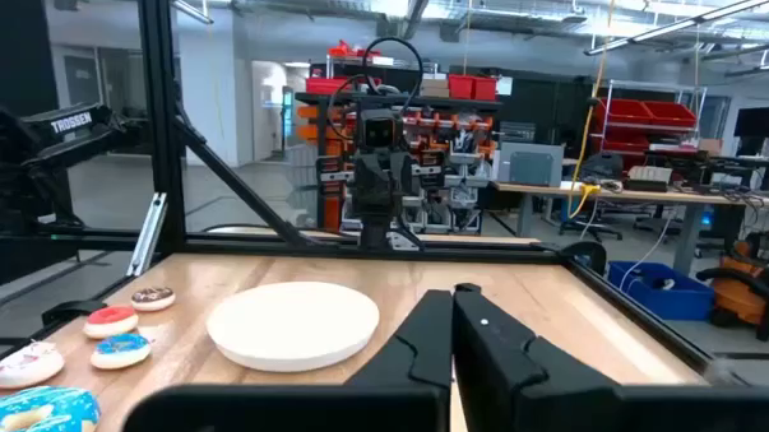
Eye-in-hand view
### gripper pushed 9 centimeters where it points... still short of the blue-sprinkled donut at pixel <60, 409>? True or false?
true

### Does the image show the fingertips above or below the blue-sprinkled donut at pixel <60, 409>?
In the image, the fingertips are above the blue-sprinkled donut at pixel <60, 409>.

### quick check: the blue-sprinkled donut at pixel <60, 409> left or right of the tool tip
Going by the photo, left.

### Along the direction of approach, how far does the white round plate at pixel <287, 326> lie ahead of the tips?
Around 0.309 meters forward.

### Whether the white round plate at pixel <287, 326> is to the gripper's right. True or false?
false

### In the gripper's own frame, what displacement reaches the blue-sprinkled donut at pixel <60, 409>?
You'd move 0.268 meters left, 0.175 meters down and 0.139 meters forward.

